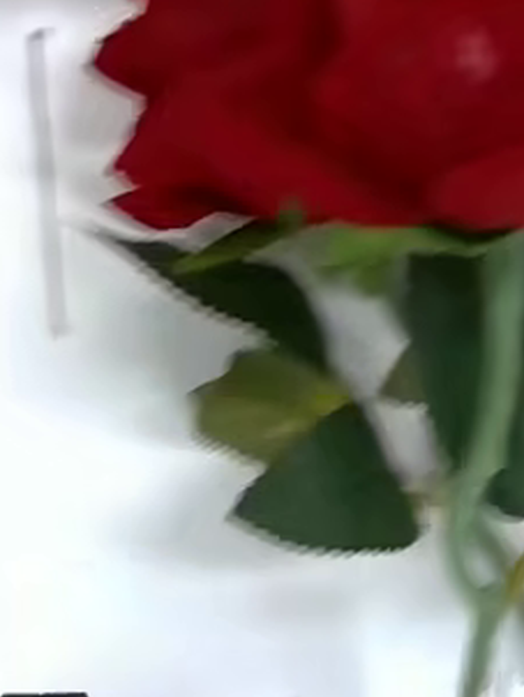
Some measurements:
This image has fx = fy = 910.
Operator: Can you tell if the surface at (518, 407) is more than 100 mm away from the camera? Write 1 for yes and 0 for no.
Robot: 1
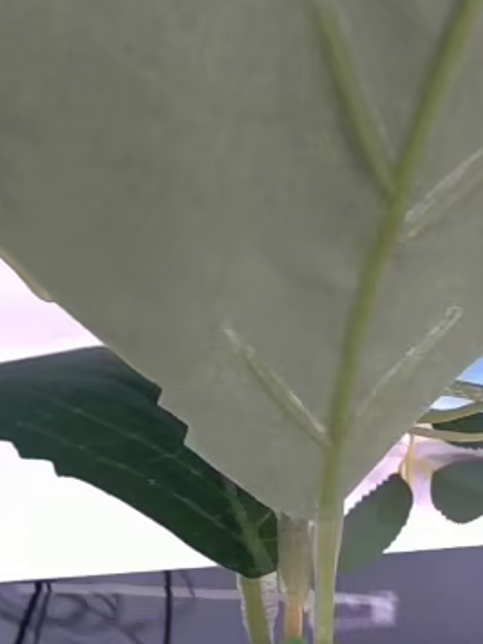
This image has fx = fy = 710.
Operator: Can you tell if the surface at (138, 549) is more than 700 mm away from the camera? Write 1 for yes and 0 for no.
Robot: 0
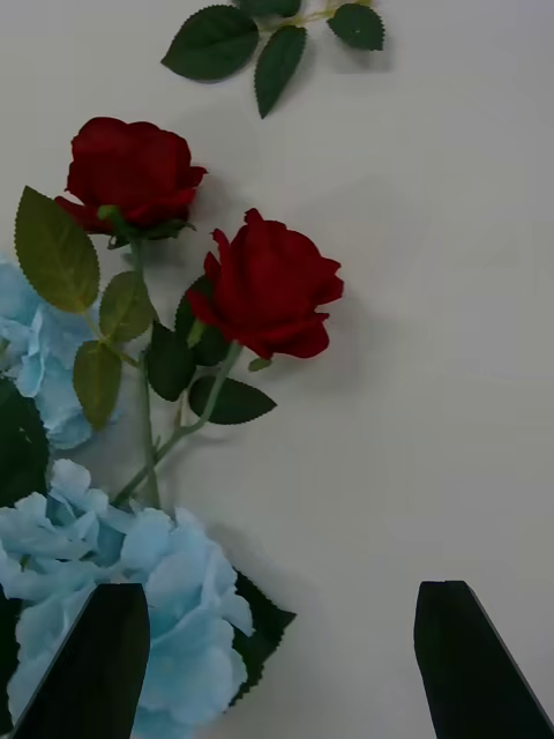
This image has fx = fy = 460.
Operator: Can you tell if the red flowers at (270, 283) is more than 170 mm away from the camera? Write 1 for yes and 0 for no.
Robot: 1
